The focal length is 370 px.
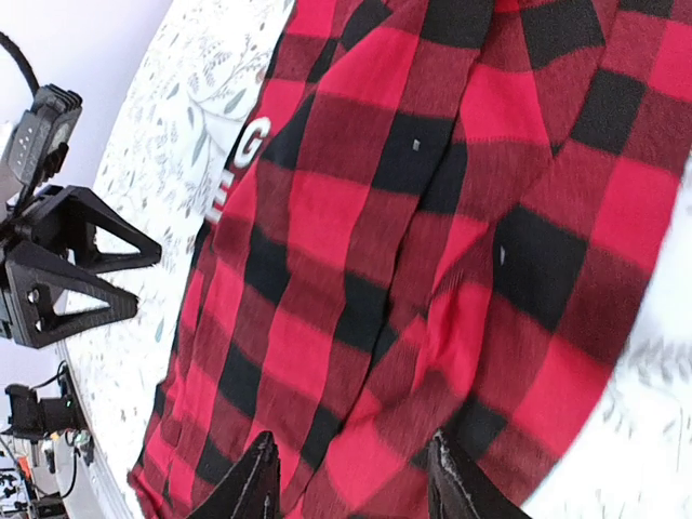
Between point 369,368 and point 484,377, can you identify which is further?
point 369,368

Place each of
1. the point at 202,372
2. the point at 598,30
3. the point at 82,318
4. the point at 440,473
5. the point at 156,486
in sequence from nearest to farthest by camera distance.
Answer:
the point at 440,473 < the point at 598,30 < the point at 82,318 < the point at 202,372 < the point at 156,486

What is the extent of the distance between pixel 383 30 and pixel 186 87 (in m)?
0.284

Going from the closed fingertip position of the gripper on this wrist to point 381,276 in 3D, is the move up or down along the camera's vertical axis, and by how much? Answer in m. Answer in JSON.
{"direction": "up", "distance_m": 0.044}

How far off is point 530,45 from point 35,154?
9.73 inches

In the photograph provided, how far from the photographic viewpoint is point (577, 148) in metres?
0.121

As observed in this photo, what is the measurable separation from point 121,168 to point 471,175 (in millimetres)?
472

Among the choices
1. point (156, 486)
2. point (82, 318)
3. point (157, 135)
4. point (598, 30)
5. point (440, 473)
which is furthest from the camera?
point (157, 135)

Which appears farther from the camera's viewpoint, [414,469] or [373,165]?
[373,165]

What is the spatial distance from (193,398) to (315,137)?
0.198 meters

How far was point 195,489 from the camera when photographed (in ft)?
0.717

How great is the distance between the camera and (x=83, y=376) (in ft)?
1.513

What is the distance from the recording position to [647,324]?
0.108 metres

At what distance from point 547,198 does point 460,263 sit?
0.146 feet

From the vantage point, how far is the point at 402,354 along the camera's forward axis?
0.154 metres

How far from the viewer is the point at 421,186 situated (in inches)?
5.92

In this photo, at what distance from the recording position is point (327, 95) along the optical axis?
158 millimetres

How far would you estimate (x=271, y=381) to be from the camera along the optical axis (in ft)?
0.636

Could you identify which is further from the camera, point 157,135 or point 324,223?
point 157,135

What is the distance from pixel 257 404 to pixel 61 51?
2.050ft

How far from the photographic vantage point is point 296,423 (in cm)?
18.4

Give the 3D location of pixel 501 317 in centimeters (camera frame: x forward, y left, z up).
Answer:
(13.3, -5.9, -2.3)

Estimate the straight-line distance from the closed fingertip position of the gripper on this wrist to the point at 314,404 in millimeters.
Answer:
91

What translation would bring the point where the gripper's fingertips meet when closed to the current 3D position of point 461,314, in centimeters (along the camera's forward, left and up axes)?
(3.4, -3.9, 3.2)

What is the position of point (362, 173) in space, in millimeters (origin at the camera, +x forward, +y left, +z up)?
(161, -7, 37)

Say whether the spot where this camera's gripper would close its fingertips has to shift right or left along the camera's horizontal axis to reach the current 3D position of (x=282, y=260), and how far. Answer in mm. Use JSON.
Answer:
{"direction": "left", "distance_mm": 35}

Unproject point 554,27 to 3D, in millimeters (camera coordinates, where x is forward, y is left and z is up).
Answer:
(127, -94, 105)
